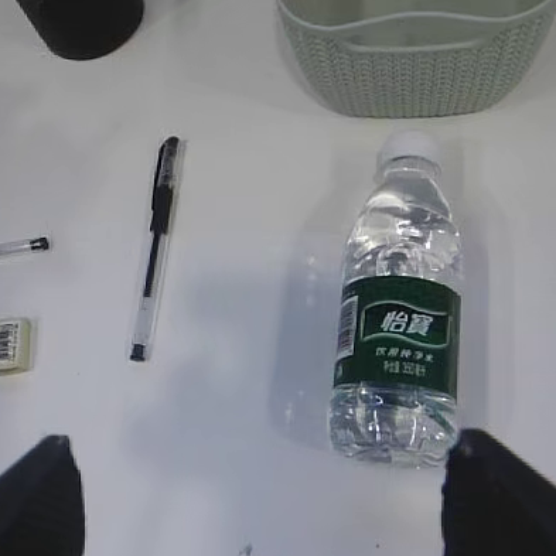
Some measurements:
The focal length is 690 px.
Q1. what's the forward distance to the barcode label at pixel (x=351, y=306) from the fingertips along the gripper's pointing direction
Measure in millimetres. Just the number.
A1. 209

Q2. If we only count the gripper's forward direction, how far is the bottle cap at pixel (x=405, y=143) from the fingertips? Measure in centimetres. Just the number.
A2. 27.5

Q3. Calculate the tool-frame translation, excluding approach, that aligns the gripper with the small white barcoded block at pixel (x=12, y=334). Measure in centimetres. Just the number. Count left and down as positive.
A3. 14.1, 11.3

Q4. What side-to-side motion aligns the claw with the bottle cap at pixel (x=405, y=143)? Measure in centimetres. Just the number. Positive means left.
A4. -8.5

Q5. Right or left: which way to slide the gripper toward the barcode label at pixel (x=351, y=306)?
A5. right

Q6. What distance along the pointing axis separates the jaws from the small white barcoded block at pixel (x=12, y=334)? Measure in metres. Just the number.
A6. 0.275

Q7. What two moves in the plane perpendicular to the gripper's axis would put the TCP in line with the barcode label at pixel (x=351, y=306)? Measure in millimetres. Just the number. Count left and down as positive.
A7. -50, 67

